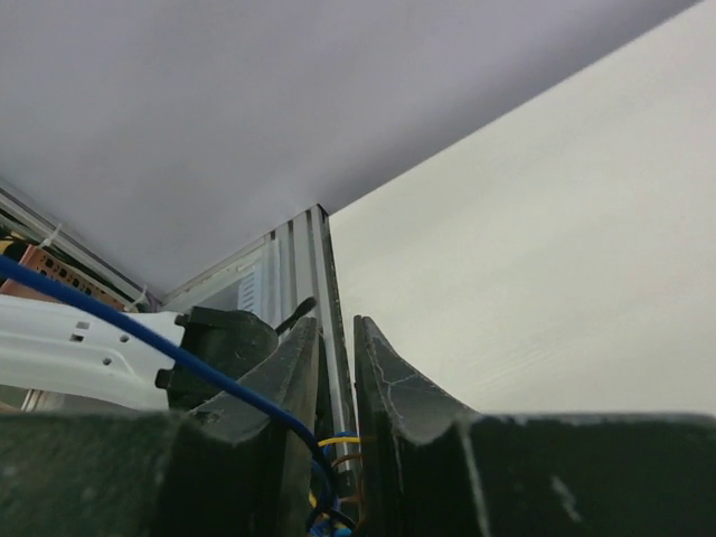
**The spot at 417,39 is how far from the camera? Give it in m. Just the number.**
0.521

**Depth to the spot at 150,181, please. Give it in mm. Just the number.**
590

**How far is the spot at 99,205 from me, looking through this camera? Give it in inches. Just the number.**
23.5

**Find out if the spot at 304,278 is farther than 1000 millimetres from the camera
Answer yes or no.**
No

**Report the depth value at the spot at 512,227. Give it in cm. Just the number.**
44.3

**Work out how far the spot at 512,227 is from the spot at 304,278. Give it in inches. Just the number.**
9.4

